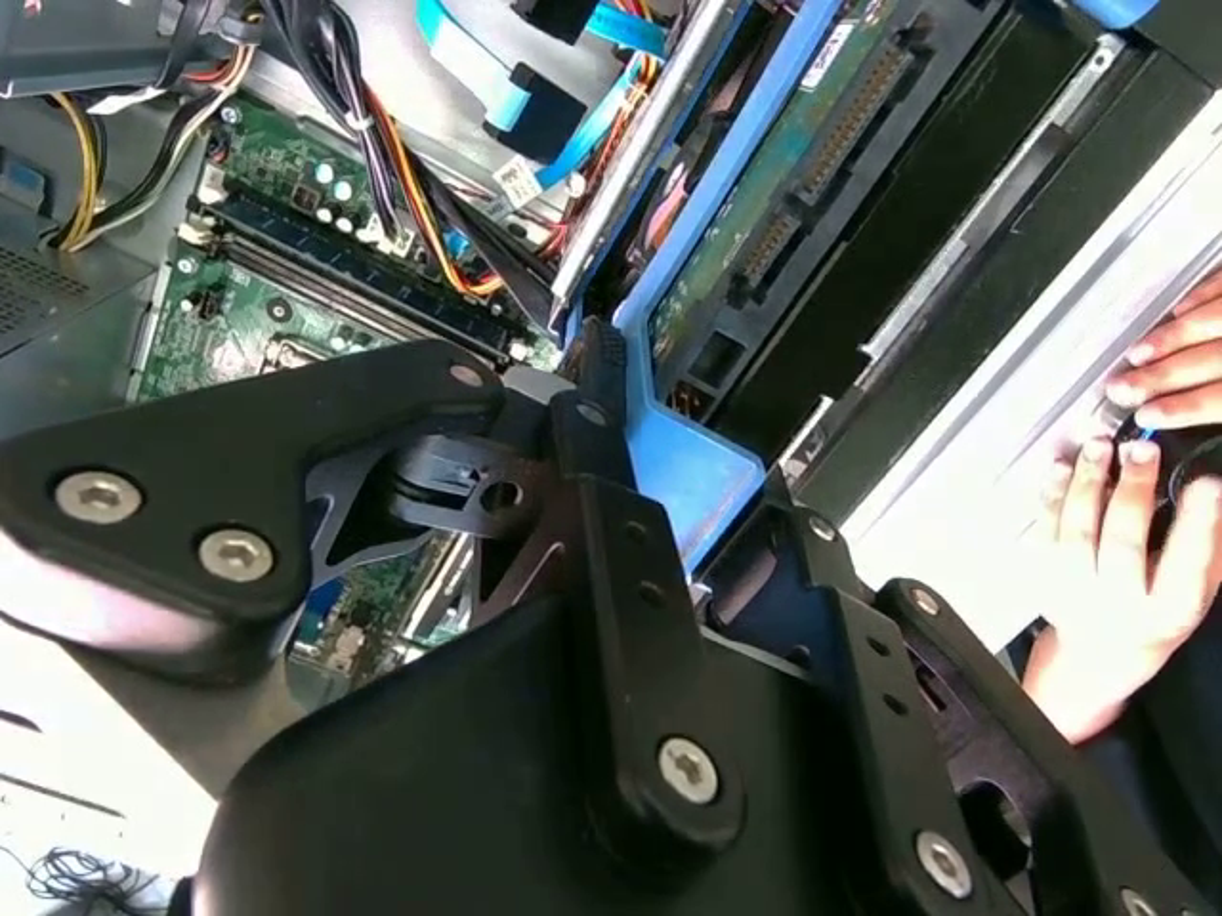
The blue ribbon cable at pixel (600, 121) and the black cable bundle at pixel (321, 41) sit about 3.7 inches from each other.
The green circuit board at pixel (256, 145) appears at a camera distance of 12.5 inches.
